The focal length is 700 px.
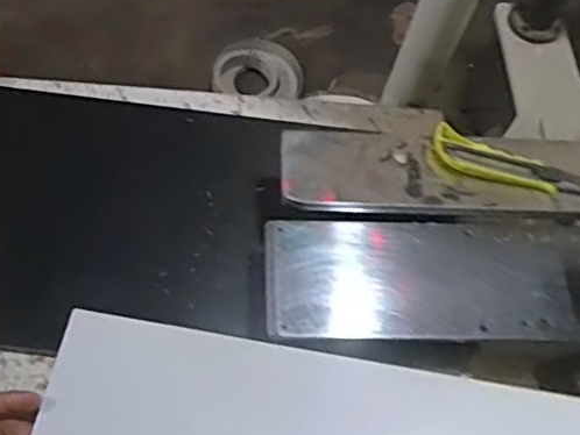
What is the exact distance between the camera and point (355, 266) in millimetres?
720

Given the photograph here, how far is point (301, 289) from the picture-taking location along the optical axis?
27.71 inches

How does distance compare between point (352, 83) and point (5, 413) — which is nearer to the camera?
point (5, 413)

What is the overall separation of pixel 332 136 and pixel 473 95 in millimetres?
1284

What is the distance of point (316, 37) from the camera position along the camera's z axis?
2005mm

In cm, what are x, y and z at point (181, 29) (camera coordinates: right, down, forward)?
(-33.7, -58.4, 215.8)

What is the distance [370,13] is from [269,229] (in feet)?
5.194

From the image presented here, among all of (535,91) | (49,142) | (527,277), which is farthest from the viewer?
(535,91)

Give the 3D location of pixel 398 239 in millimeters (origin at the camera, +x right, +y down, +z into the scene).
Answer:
(111, 22, 737)

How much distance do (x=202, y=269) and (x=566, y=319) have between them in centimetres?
37.2

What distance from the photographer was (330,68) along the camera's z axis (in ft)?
6.733

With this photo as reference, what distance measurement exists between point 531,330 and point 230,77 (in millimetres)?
1336

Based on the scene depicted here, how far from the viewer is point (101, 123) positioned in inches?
33.81

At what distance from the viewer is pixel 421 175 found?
74.7 cm

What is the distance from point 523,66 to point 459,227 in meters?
0.673

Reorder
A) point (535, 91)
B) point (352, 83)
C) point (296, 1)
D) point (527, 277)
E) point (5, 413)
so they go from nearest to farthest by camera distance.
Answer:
point (5, 413) < point (527, 277) < point (535, 91) < point (352, 83) < point (296, 1)

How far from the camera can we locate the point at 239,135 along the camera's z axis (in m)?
0.850

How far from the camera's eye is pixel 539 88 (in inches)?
50.99

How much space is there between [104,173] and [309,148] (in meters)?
0.264

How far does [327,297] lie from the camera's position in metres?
0.703

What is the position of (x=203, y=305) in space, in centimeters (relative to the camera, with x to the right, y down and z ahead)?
(-9.3, 9.5, 75.5)

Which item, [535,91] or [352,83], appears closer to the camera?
[535,91]

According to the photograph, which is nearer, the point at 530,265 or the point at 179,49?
the point at 530,265
